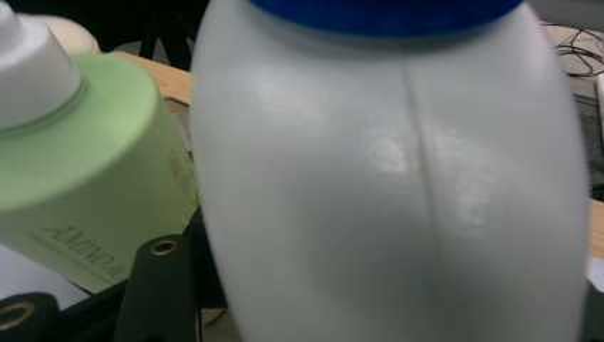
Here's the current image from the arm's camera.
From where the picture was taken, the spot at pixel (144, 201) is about 4.7 inches away.
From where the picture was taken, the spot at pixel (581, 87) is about 50.4 inches away.
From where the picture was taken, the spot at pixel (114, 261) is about 5.0 inches away.
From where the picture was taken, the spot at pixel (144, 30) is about 48.6 inches away.
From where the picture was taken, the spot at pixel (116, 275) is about 4.7 inches away.
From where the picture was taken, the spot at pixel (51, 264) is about 4.7 inches away.
